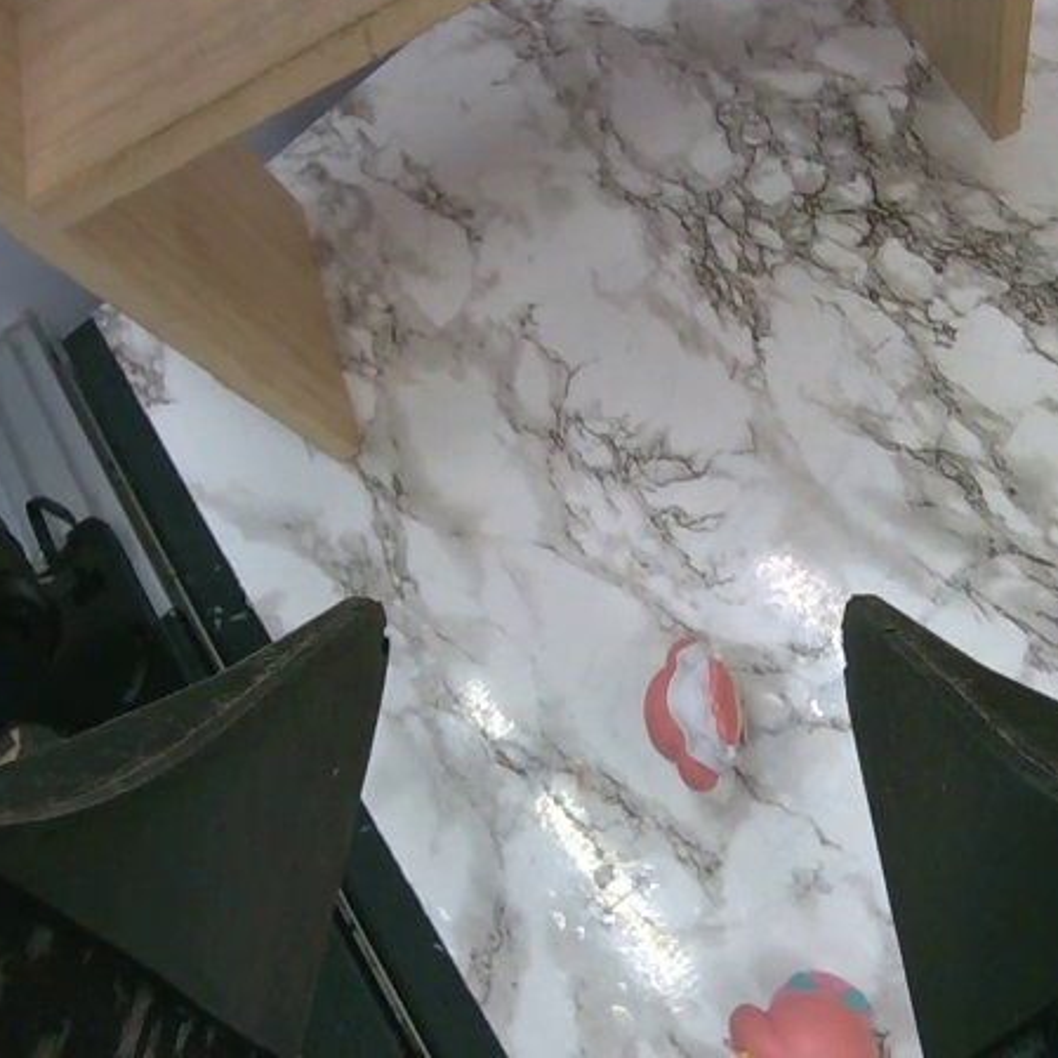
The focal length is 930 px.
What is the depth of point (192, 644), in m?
0.501
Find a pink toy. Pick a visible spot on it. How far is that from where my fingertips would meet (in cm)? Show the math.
Where the fingertips would meet: pixel (609, 620), depth ≈ 14.9 cm
Pink toy: pixel (816, 1016), depth ≈ 31.0 cm
Forward = object depth - fingertip depth = 31.0 - 14.9 = 16.1 cm
Right of the fingertips ≈ 6.3 cm
Down from the fingertips ≈ 15.6 cm
Distance = √(forward² + right² + down²) = √(16.1² + 6.3² + 15.6²) = 23.3 cm
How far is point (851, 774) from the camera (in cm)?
38.0
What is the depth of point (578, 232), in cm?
52.6
